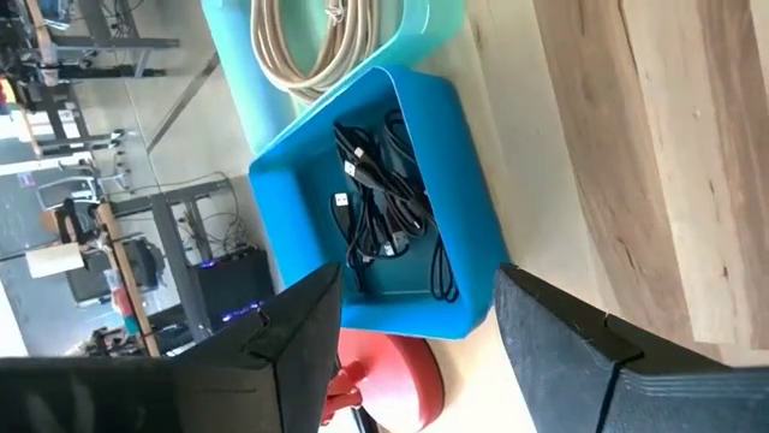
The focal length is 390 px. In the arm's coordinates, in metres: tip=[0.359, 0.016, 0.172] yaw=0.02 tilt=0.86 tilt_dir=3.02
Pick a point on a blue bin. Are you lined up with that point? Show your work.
Blue bin: pixel (409, 241)
Spot straight below the gripper: (634, 205)
Gap right in the image ≈ -0.170 m
Gap up in the image ≈ -0.057 m
Image right, in the arm's axes = (cos(yaw), sin(yaw)) = (cos(0.02), sin(0.02)) = (1.000, 0.020)
Image up, in the arm's axes = (-sin(yaw), cos(yaw)) = (-0.020, 1.000)
Move = gap right × image right + gap up × image up = -0.170 × (1.000, 0.020) + (-0.057) × (-0.020, 1.000) = (-0.169, -0.060) m
New position = tip + move = (0.359, 0.016) + (-0.169, -0.060) = (0.190, -0.044) m
Distance to move = √((-0.169)² + (-0.060)²) = 0.179 m
Lined up (within 0.02 m)? 0.179 ≥ 0.02, so no
